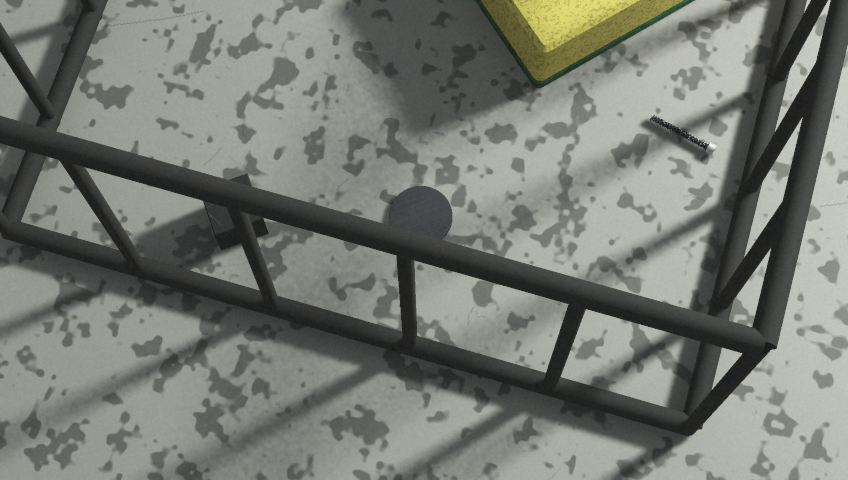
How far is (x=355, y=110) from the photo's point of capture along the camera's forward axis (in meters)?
0.592

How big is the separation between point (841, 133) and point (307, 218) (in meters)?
0.247

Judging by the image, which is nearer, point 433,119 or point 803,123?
point 803,123

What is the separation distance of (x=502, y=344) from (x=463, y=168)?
7.0cm

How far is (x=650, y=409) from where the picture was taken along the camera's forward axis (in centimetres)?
54.7

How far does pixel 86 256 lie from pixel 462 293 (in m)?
0.139

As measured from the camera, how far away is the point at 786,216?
438mm

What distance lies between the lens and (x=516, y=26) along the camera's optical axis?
0.571 m

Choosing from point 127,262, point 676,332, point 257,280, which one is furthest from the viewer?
point 127,262

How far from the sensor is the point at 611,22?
1.875 feet

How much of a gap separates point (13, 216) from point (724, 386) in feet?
0.881

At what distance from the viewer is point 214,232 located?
55.7 cm

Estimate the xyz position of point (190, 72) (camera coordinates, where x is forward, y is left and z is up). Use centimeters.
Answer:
(59.7, 9.1, 6.5)

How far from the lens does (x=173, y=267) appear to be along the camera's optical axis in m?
0.565

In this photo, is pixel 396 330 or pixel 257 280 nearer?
pixel 257 280

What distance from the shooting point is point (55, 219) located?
57.9 centimetres

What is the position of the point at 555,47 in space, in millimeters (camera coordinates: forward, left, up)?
(562, -48, 70)

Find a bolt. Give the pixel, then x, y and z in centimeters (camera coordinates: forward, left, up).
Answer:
[686,135], at (58.4, -10.0, 4.0)
